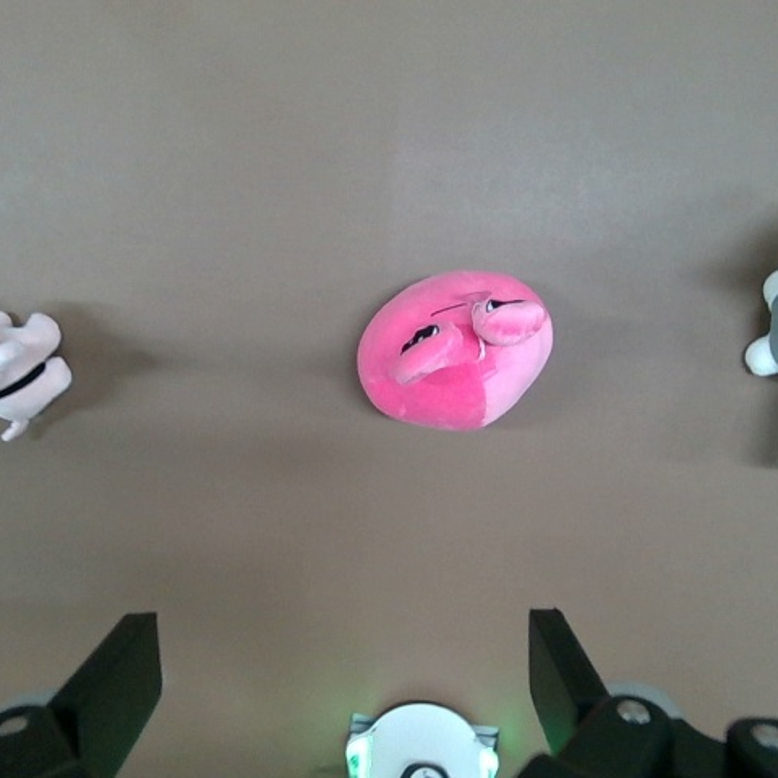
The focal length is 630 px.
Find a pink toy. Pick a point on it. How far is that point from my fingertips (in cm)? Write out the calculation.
Where the fingertips would meet: at (345, 619), depth ≈ 16.4 cm
Pink toy: at (449, 355), depth ≈ 49.9 cm
Forward = object depth - fingertip depth = 49.9 - 16.4 = 33.5 cm
Right of the fingertips ≈ 6.1 cm
Down from the fingertips ≈ -8.8 cm
Straight-line distance = √(forward² + right² + down²) = √(33.5² + 6.1² + (-8.8)²) = 35.2 cm
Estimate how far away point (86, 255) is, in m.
0.69
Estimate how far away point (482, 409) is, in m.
0.58
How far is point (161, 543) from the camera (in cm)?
75.2
